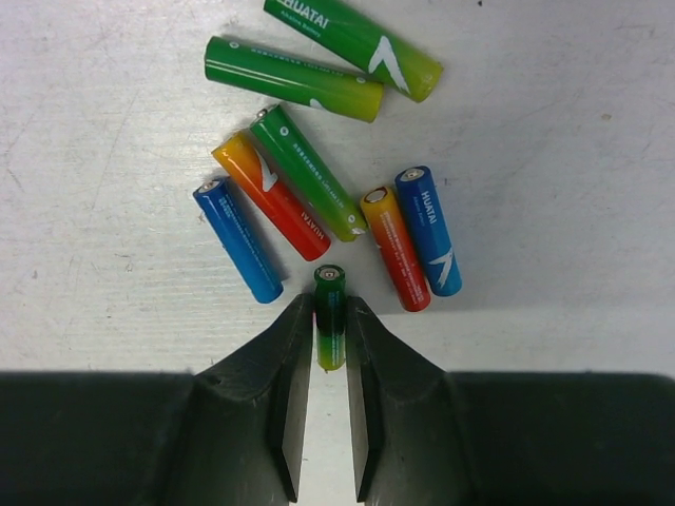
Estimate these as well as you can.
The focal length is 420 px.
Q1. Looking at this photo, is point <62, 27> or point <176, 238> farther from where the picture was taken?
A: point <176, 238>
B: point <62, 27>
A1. A

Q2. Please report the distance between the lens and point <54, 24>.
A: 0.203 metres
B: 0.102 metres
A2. B

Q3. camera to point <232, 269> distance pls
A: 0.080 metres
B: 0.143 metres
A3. B

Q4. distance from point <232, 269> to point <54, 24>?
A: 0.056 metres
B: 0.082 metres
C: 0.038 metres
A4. B

